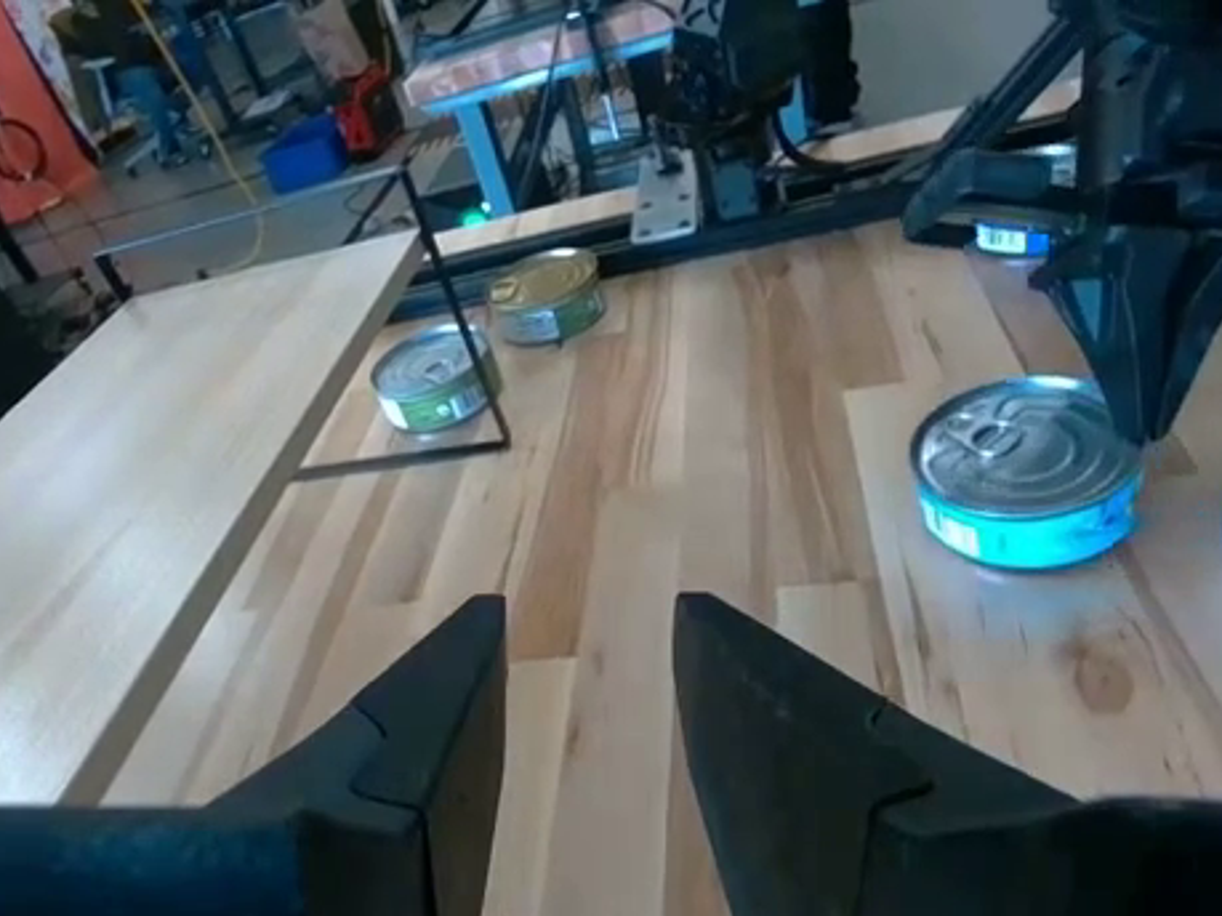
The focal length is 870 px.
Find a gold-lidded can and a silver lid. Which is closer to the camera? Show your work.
Gold-lidded can: at (544, 296), depth ≈ 61.8 cm
Silver lid: at (1023, 454), depth ≈ 35.1 cm
Comparison: 35.1 < 61.8
Closer to the camera: silver lid
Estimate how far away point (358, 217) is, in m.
3.675
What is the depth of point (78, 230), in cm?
428.8
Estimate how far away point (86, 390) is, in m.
0.421
